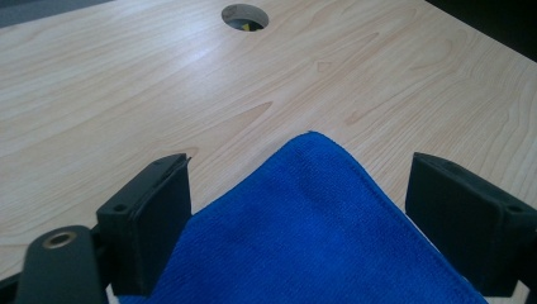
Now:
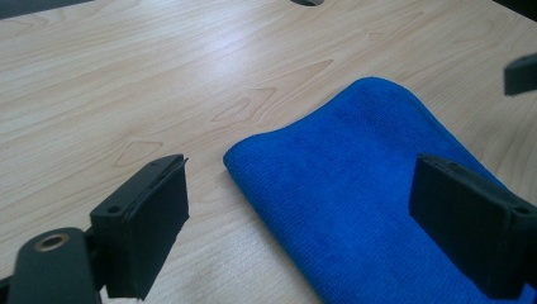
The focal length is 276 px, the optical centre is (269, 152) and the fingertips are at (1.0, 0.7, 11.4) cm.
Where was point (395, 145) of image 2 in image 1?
[335, 222]
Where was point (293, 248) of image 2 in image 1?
out of view
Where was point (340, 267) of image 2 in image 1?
out of view
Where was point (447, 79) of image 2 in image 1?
[403, 117]
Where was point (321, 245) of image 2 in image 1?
out of view
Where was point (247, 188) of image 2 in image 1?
out of view
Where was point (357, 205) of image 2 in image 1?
out of view
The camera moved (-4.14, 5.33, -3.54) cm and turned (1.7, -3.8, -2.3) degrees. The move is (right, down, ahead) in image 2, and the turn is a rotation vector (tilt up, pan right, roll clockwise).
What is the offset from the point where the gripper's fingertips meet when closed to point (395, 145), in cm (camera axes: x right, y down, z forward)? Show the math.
Same point in image 1: (335, 222)
Lens distortion: small
Corrected for the turn = (335, 222) rotated by (-1.7, 3.8, 2.3) degrees = (352, 235)
Parallax in y = 235 - 145 = 90 px
Pixels from centre = 235 - 152 = 83 px
Depth = (focal length * move down - pixels from centre * move ahead) / parallax = (276 * 5.33 - 83 * (-3.54)) / 90 = (1471.08 - (-293.82)) / 90 = 1764.9 / 90 = 19.6 cm
Right of the camera: about 9.1 cm
Down from the camera: about -0.5 cm
Offset = (right, down, depth) - fingertips = (9.1, -0.5, 19.6) - (1.0, 0.7, 11.4) = (8.1, -1.2, 8.2) cm
Between the fingers? no
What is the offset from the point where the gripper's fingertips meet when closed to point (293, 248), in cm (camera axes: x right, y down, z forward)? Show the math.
Same point in image 1: out of view, so can't triangulate
Estimated depth: about 14.6 cm
Right of the camera = (x - centre x) * depth / focal length = (293 - 269) * 14.6 / 276 = 1.3 cm
Down from the camera = (y - centre y) * depth / focal length = (248 - 152) * 14.6 / 276 = 5.1 cm
Offset = (right, down, depth) - fingertips = (1.3, 5.1, 14.6) - (1.0, 0.7, 11.4) = (0.3, 4.4, 3.2) cm
Between the fingers? no
